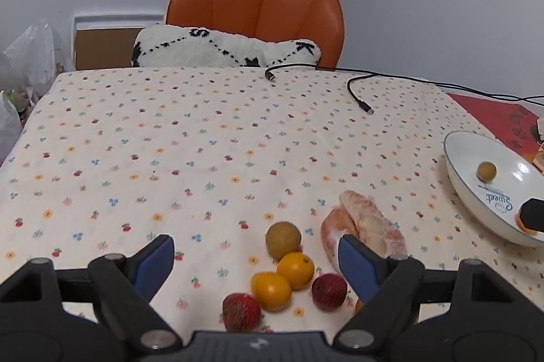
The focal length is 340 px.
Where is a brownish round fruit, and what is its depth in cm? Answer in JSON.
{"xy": [283, 240], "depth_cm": 22.9}
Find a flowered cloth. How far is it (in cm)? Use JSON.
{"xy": [170, 153], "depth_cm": 31.5}
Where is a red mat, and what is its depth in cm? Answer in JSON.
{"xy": [497, 112], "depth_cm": 65.5}
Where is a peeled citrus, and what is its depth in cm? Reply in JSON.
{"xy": [366, 226], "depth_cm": 25.0}
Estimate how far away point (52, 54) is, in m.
1.20
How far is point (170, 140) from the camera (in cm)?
33.2
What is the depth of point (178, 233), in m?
0.24
